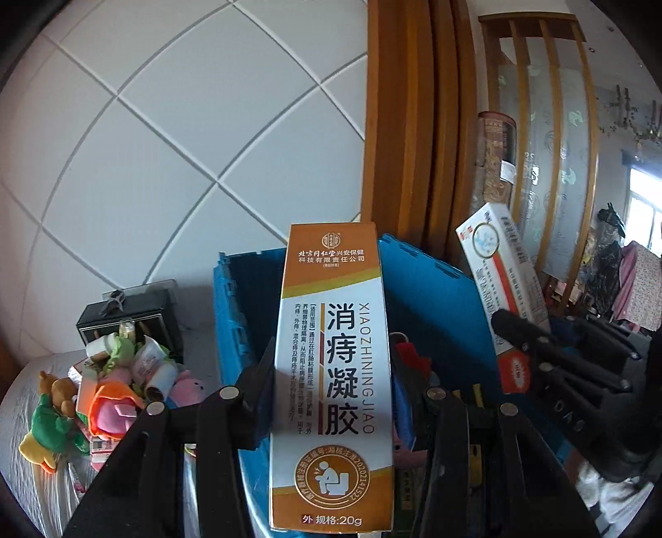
Q: Where in the image do you see a small black box, and how far from the camera (in metres)?
A: 137,315, 0.47 m
Q: Depth estimate for the surface at 427,403, please. A rough figure will do. Reply in plain English.
A: The distance from the camera to the surface at 427,403 is 0.07 m.
